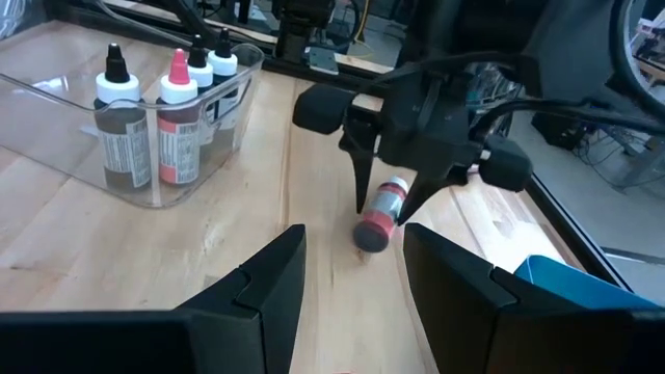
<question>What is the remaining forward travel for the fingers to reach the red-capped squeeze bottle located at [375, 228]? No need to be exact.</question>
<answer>around 17 cm</answer>
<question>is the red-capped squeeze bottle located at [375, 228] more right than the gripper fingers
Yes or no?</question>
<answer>yes</answer>
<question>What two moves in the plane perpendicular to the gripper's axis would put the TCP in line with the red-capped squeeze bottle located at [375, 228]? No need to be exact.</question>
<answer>3 cm to the right / 8 cm down</answer>
